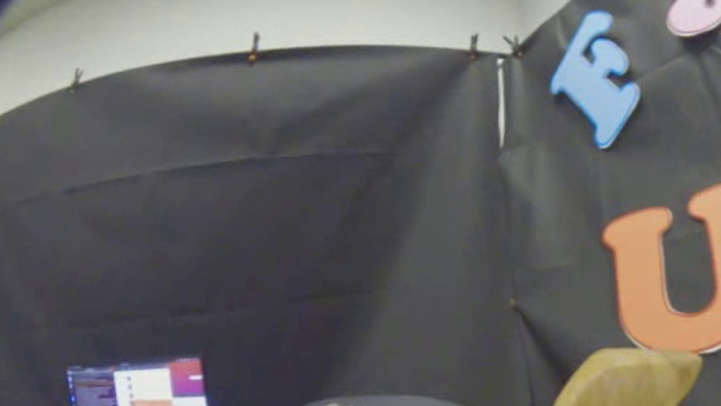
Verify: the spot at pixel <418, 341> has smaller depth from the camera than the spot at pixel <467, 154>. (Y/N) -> Y.
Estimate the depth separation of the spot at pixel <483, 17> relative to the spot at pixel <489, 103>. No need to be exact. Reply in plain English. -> The extra depth of the spot at pixel <483, 17> over the spot at pixel <489, 103> is 383 millimeters.
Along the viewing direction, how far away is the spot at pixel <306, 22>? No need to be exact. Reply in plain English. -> Seen from the camera, the spot at pixel <306, 22> lies at a depth of 1621 millimeters.
